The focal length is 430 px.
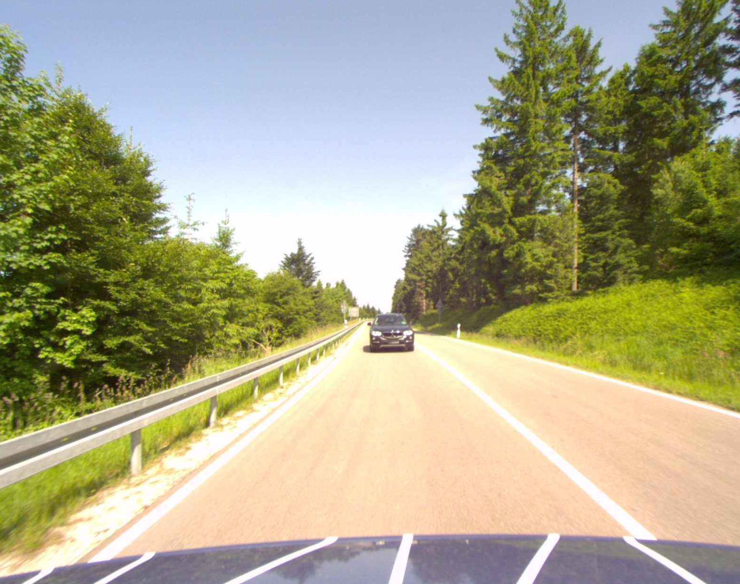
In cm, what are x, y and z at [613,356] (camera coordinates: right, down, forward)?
(826, 217, 1368)

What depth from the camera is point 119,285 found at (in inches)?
439

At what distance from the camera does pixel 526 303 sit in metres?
33.5

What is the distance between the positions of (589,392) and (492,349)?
11.8m

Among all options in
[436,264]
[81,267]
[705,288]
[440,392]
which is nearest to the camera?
[440,392]

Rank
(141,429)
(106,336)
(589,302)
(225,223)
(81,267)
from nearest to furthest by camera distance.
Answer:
(141,429) < (81,267) < (106,336) < (589,302) < (225,223)

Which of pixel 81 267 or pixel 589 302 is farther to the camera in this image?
pixel 589 302

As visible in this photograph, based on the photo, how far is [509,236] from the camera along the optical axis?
3017 cm

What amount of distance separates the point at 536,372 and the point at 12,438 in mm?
13209

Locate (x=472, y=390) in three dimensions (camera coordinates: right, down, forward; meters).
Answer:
(2.39, 2.26, 9.57)

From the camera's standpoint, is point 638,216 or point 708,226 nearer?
point 708,226

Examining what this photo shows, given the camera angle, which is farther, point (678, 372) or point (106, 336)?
point (106, 336)

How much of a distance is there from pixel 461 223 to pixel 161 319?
4690cm

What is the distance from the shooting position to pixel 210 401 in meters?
6.28

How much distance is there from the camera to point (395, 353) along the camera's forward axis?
62.4 feet

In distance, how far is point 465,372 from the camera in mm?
12156

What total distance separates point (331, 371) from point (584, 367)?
25.7 ft

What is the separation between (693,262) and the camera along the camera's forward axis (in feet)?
70.0

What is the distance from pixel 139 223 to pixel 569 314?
1895 centimetres

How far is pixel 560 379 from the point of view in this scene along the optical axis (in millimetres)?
10618

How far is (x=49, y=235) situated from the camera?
10.2 metres

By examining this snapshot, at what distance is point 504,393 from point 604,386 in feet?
9.07

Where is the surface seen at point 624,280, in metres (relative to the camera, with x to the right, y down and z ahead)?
(14.18, -0.64, 22.75)
